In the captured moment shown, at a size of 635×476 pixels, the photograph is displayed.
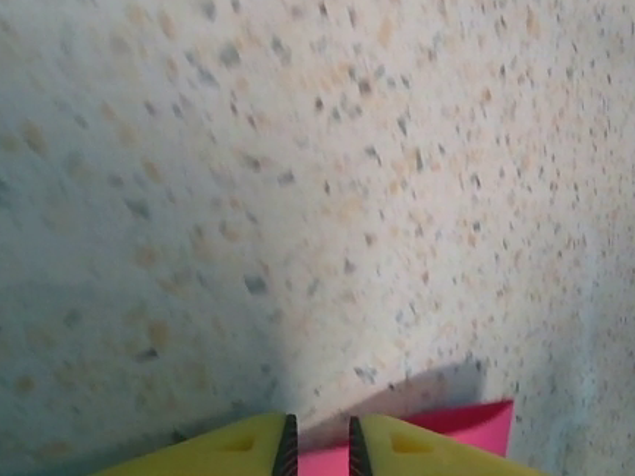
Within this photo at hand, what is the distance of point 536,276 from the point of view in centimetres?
15.7

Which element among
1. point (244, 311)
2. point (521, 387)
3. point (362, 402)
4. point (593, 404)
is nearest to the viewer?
point (244, 311)

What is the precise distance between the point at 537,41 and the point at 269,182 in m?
0.091

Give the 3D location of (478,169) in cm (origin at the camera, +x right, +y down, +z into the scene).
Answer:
(3.7, -1.6, 13.1)

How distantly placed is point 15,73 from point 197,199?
0.092 ft

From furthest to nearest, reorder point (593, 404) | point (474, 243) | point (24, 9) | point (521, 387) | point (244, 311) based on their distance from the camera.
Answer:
point (593, 404)
point (521, 387)
point (474, 243)
point (244, 311)
point (24, 9)

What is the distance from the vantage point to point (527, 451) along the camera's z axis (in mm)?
167

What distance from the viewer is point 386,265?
113 millimetres

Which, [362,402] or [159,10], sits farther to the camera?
[362,402]

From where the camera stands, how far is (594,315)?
0.620 feet

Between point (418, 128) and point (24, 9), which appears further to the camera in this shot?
point (418, 128)

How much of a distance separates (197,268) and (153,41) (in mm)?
32

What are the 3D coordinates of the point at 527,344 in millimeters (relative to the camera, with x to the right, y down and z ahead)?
(58, 30, 158)

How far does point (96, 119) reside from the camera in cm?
7.1

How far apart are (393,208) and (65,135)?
0.063 m

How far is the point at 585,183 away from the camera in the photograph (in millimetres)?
172

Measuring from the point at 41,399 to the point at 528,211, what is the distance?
0.123m

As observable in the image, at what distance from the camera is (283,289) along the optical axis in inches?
3.76

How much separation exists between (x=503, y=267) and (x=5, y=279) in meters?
0.114

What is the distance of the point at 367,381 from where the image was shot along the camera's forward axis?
0.113 m

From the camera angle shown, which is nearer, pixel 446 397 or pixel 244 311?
pixel 244 311

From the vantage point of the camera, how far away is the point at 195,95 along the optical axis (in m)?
0.080

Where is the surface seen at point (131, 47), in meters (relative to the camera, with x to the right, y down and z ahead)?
(-0.024, -0.025, 0.073)
